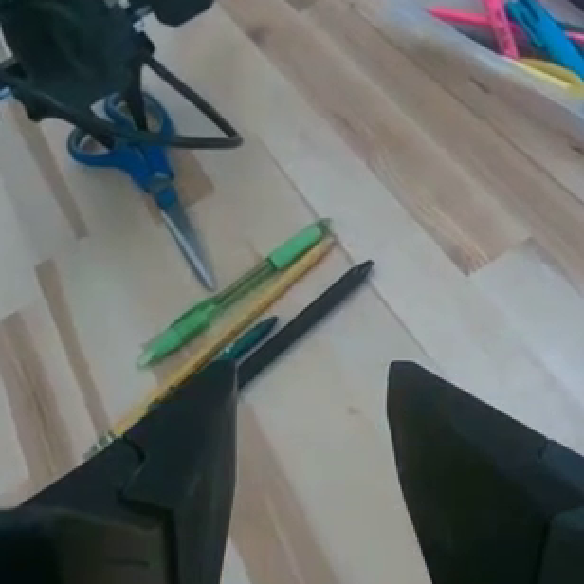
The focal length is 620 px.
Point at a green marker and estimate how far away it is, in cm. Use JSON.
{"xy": [205, 311], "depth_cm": 36.5}
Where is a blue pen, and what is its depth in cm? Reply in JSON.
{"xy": [529, 16], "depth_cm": 38.7}
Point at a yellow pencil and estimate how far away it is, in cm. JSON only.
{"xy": [315, 255], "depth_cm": 37.0}
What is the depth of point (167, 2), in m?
0.380
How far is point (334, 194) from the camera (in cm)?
39.0
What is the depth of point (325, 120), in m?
0.422
